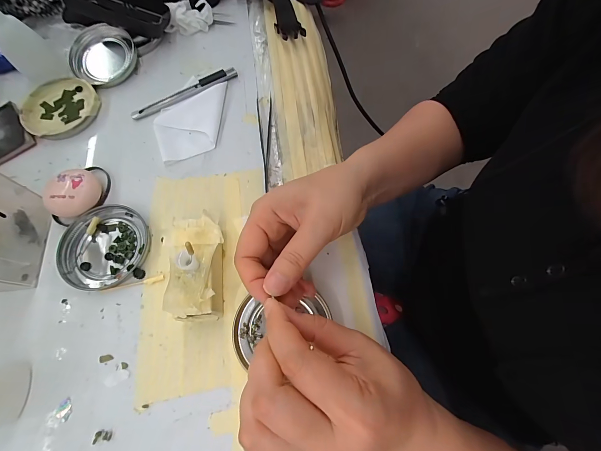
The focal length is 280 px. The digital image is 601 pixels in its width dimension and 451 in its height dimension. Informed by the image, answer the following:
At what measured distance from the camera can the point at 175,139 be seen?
0.305 m

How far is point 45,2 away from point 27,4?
0.020 m

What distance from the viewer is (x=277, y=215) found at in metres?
0.201

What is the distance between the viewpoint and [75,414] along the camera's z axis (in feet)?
0.728

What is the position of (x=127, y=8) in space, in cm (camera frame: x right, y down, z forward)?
(-21.4, -26.9, 35.2)

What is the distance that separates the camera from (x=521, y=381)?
19.5cm

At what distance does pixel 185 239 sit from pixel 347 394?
16.8 cm

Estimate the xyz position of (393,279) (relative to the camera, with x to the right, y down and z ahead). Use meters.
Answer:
(0.146, 0.084, 0.446)

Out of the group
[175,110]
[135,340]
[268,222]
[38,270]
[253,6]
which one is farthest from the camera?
[253,6]

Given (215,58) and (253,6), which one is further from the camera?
(253,6)

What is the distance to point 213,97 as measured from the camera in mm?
319

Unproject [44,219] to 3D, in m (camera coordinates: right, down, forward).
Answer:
(-0.251, -0.006, 0.278)

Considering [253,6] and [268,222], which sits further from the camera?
[253,6]

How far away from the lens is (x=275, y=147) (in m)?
0.304

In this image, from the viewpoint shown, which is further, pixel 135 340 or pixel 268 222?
pixel 135 340

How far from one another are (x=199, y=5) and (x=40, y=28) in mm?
210

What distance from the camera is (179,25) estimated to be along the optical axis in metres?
0.357

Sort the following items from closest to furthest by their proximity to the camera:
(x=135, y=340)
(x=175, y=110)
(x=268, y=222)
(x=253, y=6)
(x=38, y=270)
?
(x=268, y=222)
(x=135, y=340)
(x=38, y=270)
(x=175, y=110)
(x=253, y=6)

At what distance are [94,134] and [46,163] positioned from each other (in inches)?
2.21

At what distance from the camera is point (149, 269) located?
0.260m

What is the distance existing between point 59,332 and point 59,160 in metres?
0.179

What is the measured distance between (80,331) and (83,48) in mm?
323

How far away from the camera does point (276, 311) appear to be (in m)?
0.165
